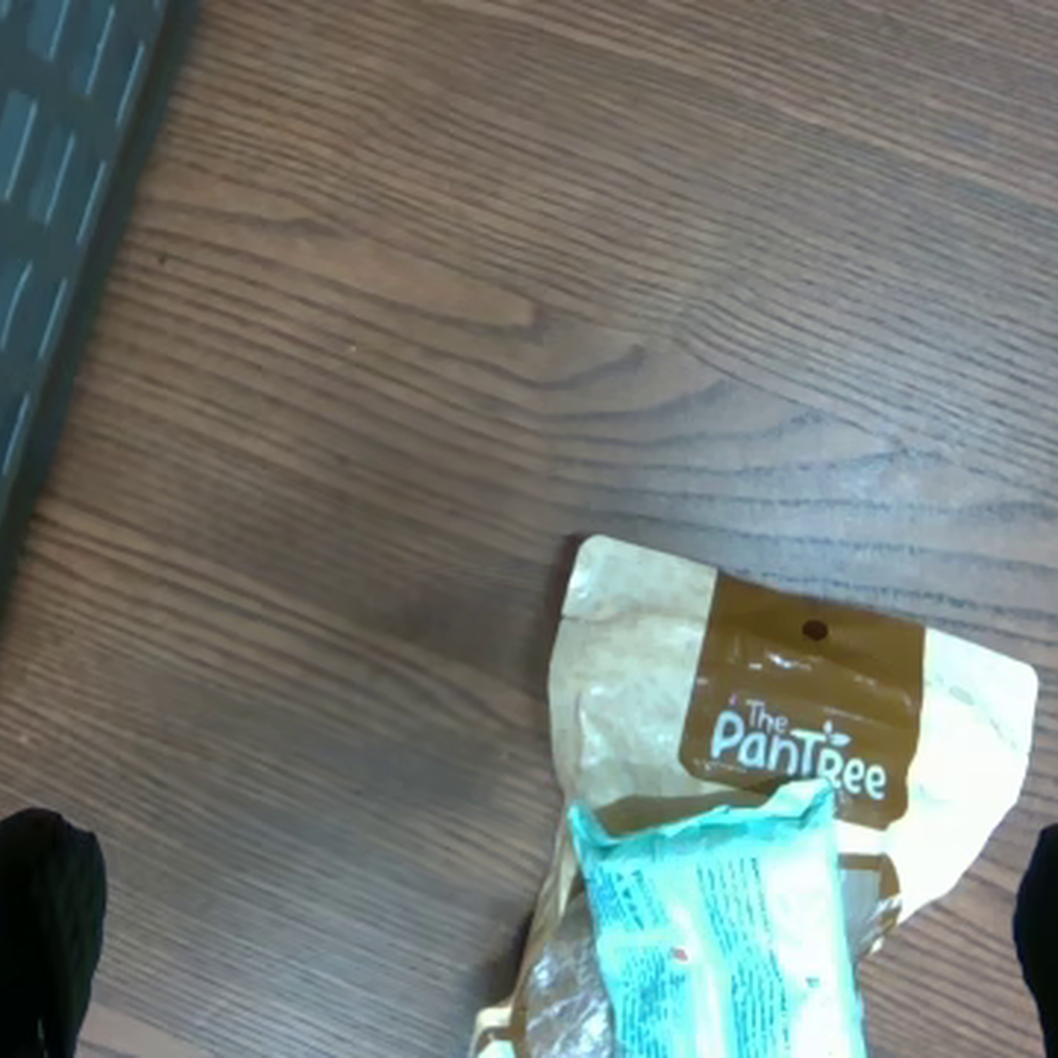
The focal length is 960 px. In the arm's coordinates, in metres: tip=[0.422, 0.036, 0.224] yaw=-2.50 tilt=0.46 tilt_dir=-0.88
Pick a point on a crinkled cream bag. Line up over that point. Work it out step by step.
Crinkled cream bag: pixel (736, 689)
Where the gripper would land: (560, 640)
Gap right in the image ≈ 0.052 m
Gap up in the image ≈ -0.013 m
Image right, in the arm's axes = (cos(yaw), sin(yaw)) = (cos(-2.50), sin(-2.50)) = (-0.801, -0.598)
Image up, in the arm's axes = (-sin(yaw), cos(yaw)) = (0.598, -0.801)
Move = gap right * image right + gap up * image up = 0.052 * (-0.801, -0.598) + (-0.013) * (0.598, -0.801) = (-0.049, -0.021) m
New position = tip + move = (0.422, 0.036) + (-0.049, -0.021) = (0.373, 0.015) m
Length of the move = sqrt((-0.049)^2 + (-0.021)^2) = 0.053 m
Lined up before moving (within 0.02 m)? 0.053 >= 0.02, so no
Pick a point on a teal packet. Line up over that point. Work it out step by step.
Teal packet: pixel (715, 906)
Where the gripper would land: (560, 640)
Gap right in the image ≈ 0.044 m
Gap up in the image ≈ -0.070 m
Image right, in the arm's axes = (cos(yaw), sin(yaw)) = (cos(-2.50), sin(-2.50)) = (-0.801, -0.598)
Image up, in the arm's axes = (-sin(yaw), cos(yaw)) = (0.598, -0.801)
Move = gap right * image right + gap up * image up = 0.044 * (-0.801, -0.598) + (-0.070) * (0.598, -0.801) = (-0.077, 0.030) m
New position = tip + move = (0.422, 0.036) + (-0.077, 0.030) = (0.345, 0.066) m
Length of the move = sqrt((-0.077)^2 + 0.030^2) = 0.083 m
Lined up before moving (within 0.02 m)? 0.083 >= 0.02, so no
